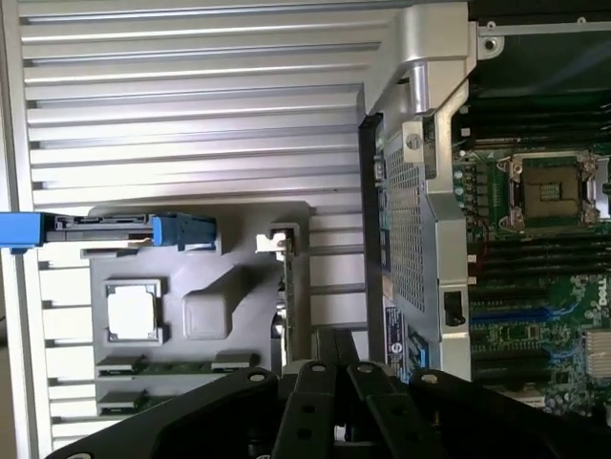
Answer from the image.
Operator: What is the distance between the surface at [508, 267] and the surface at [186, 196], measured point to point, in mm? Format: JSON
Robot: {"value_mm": 321}
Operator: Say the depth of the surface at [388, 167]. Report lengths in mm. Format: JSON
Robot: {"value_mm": 313}
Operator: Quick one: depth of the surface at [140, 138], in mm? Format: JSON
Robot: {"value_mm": 374}
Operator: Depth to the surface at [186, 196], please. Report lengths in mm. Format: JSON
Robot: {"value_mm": 374}
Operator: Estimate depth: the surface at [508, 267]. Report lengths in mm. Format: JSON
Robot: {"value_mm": 358}
